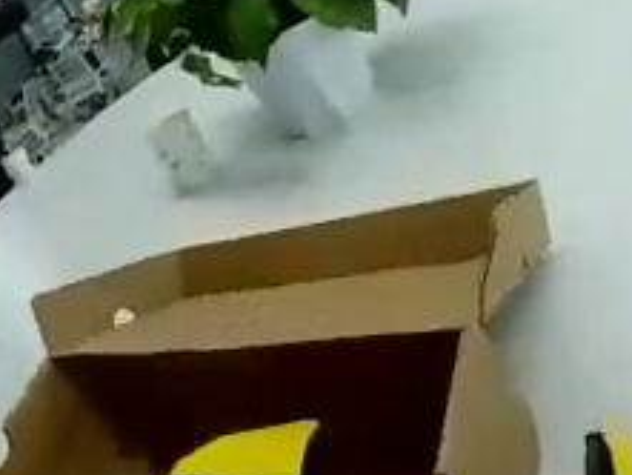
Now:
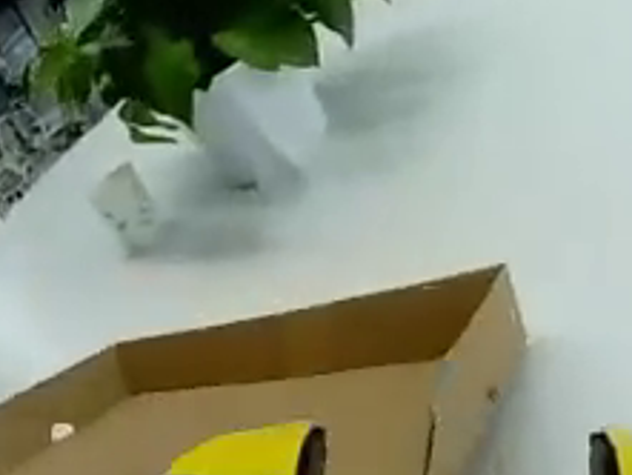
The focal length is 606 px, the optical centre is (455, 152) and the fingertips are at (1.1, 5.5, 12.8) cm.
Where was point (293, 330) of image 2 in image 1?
[348, 234]
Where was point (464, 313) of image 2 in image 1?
[501, 213]
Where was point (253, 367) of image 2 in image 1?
[305, 269]
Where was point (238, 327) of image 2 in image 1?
[297, 232]
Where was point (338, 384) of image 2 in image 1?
[386, 278]
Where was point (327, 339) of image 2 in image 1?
[378, 240]
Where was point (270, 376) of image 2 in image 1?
[320, 276]
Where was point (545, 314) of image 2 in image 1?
[566, 229]
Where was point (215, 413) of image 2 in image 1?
[265, 311]
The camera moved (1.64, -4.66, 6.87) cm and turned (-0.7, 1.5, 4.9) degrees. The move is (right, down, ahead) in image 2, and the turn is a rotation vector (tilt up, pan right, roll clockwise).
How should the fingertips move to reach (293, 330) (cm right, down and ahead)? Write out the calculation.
Same point in image 1: (348, 234)
Lens distortion: too large to triangulate
Depth by eye ≈ 32.9 cm
Right of the camera ≈ -9.3 cm
Down from the camera ≈ 10.2 cm
From the fingertips = (right, down, depth) - fingertips = (-9.3, 10.2, 32.9) - (1.1, 5.5, 12.8) = (-10.4, 4.7, 20.1) cm
Between the fingers? no
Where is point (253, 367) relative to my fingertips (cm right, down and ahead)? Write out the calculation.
Same point in image 1: (305, 269)
Lens distortion: too large to triangulate
Depth by eye ≈ 34.1 cm
Right of the camera ≈ -12.4 cm
Down from the camera ≈ 13.2 cm
From the fingertips = (right, down, depth) - fingertips = (-12.4, 13.2, 34.1) - (1.1, 5.5, 12.8) = (-13.5, 7.7, 21.3) cm
Between the fingers? no
